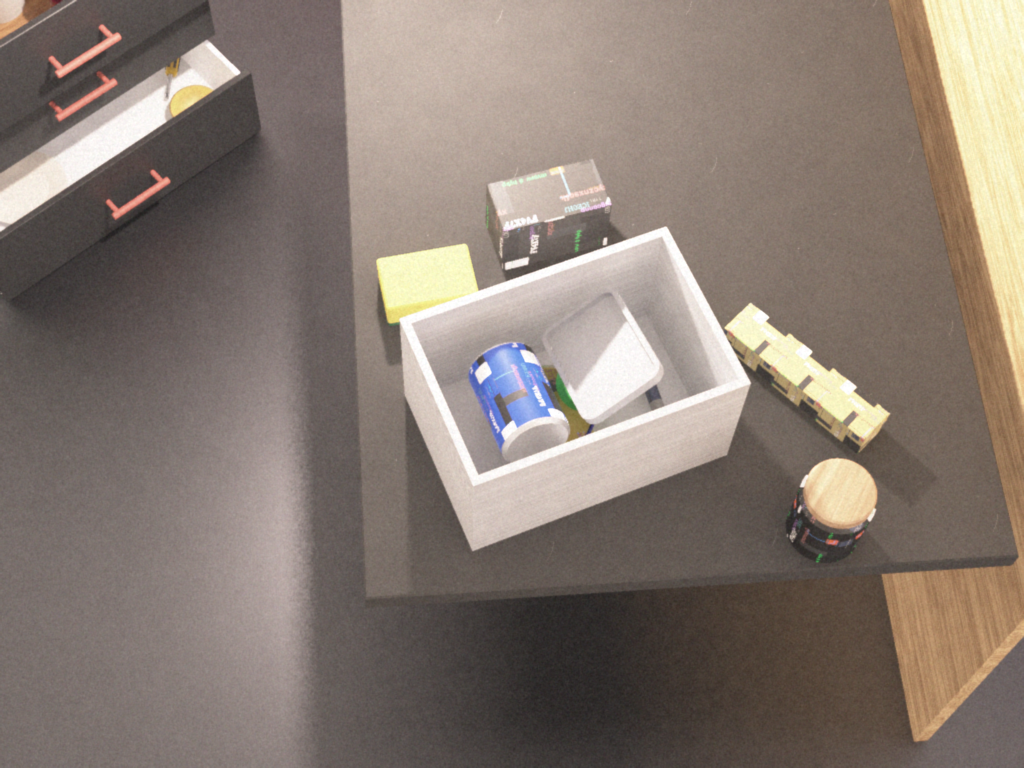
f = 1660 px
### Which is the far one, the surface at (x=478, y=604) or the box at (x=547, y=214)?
The surface at (x=478, y=604) is more distant.

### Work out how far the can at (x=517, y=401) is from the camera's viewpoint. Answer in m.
It's roughly 1.66 m from the lens.

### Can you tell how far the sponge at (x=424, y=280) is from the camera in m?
About 1.86 m.

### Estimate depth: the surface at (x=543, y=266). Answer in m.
Its depth is about 1.92 m.

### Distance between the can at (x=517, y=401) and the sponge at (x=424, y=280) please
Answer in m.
They're about 0.26 m apart.

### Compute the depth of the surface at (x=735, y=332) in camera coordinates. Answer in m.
Its depth is about 1.84 m.

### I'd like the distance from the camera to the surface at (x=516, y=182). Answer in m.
About 1.87 m from the camera.

